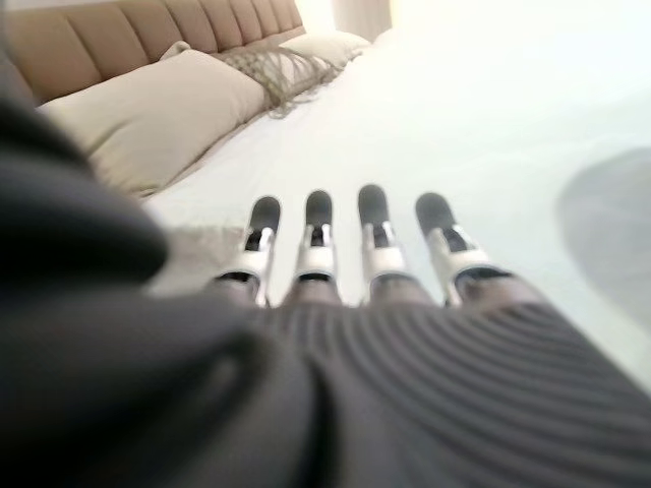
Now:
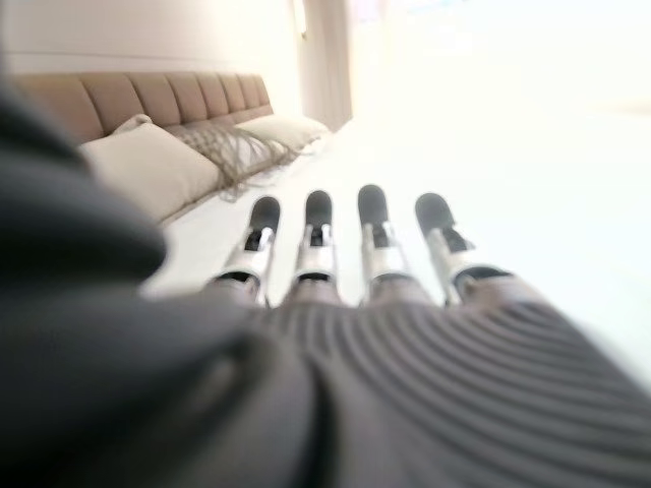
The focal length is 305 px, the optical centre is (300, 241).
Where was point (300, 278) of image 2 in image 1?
on the gripper
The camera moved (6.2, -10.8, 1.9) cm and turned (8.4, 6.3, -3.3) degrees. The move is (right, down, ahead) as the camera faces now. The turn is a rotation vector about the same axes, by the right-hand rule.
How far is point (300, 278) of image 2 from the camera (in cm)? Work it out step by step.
In image 1: it moves with the camera, so can't triangulate
Depth by eye ~ 9.8 cm
